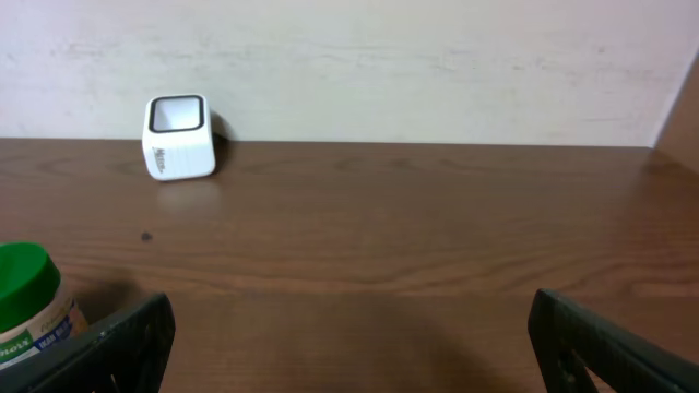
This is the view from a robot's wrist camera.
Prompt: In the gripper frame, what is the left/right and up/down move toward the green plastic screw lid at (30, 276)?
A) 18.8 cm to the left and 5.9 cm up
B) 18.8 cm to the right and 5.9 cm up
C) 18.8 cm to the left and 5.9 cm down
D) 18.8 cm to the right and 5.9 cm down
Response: C

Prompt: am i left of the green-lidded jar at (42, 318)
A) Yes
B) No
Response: B

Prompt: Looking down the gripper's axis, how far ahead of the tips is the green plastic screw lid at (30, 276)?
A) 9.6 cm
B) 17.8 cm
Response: A

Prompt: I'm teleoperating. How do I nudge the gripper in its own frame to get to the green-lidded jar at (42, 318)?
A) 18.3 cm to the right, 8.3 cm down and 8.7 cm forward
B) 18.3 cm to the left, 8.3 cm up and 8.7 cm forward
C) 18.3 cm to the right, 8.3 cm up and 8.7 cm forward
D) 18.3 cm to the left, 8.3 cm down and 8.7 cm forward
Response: D

